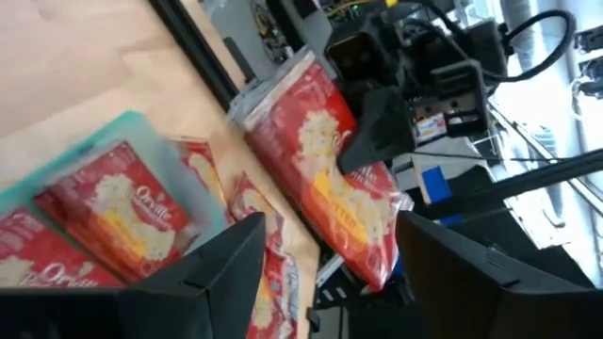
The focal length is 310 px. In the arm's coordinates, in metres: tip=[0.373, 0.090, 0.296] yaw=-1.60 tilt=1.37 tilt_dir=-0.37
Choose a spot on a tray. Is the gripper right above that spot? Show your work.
Tray: at (141, 127)
Where the gripper would land: left of the image
Offset right in the image: about -0.007 m (measured parallel to the ground, though from here the point appears right of the landing spot)
Offset up in the image: about 0.239 m
Image right, in the arm's axes = (cos(yaw), sin(yaw)) = (cos(-1.60), sin(-1.60)) = (-0.029, -1.000)
Image up, in the arm's axes = (-sin(yaw), cos(yaw)) = (1.000, -0.029)
Move = offset right * image right + offset up * image up = -0.007 * (-0.029, -1.000) + 0.239 * (1.000, -0.029) = (0.239, 0.000) m
Target = tip + move = (0.373, 0.090) + (0.239, 0.000) = (0.612, 0.090) m
Length of the move = sqrt(0.239^2 + 0.000^2) = 0.239 m
Lined up (within 0.02 m)? 0.239 >= 0.02, so no
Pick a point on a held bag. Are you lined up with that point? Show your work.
Held bag: at (324, 161)
Where the gripper would land: left of the image
Offset right in the image: about 0.036 m
Offset up in the image: about 0.082 m
Image right, in the arm's axes = (cos(yaw), sin(yaw)) = (cos(-1.60), sin(-1.60)) = (-0.029, -1.000)
Image up, in the arm's axes = (-sin(yaw), cos(yaw)) = (1.000, -0.029)
Move = offset right * image right + offset up * image up = 0.036 * (-0.029, -1.000) + 0.082 * (1.000, -0.029) = (0.081, -0.038) m
Target = tip + move = (0.373, 0.090) + (0.081, -0.038) = (0.454, 0.052) m
Length of the move = sqrt(0.081^2 + (-0.038)^2) = 0.089 m
Lined up (within 0.02 m)? 0.089 >= 0.02, so no
